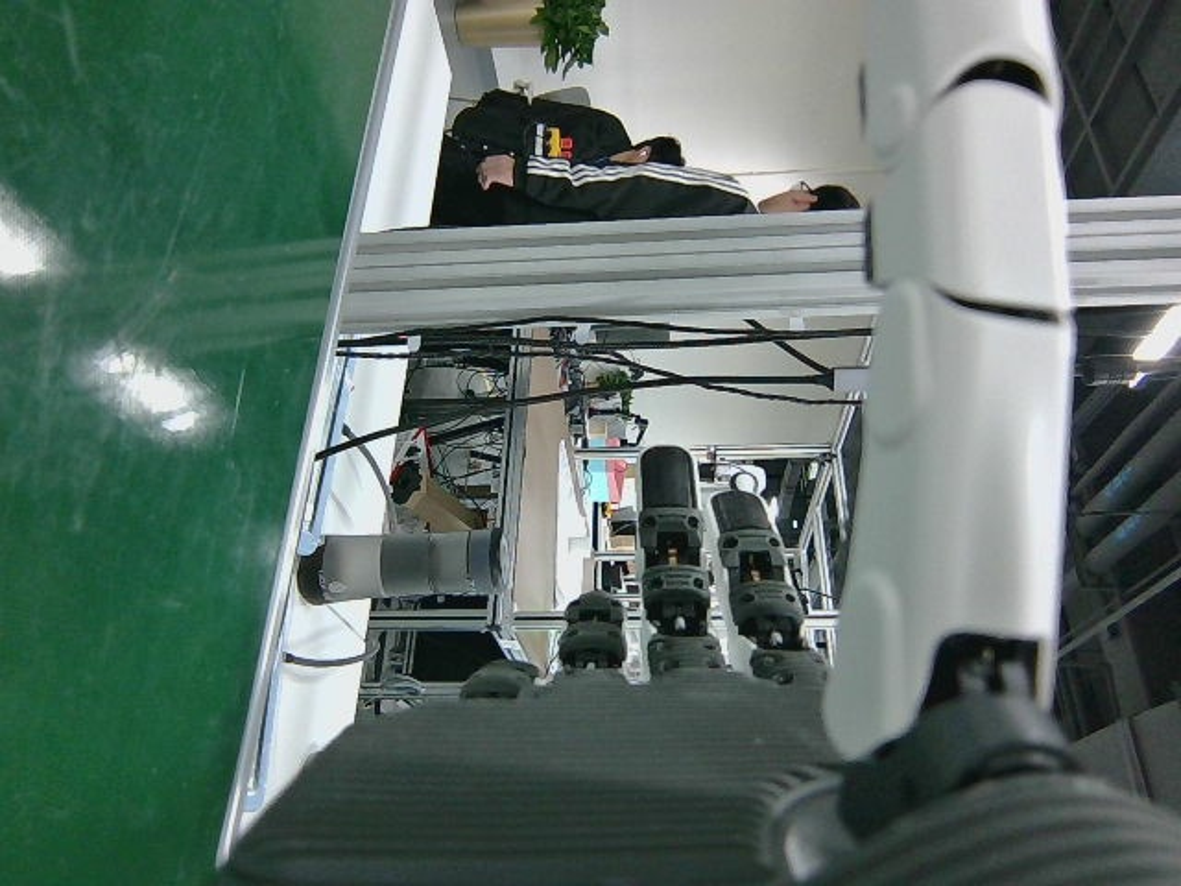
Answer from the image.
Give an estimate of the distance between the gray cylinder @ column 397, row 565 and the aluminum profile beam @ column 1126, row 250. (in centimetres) ~72.5 centimetres.
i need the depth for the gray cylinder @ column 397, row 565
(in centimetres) ~93.3 centimetres.
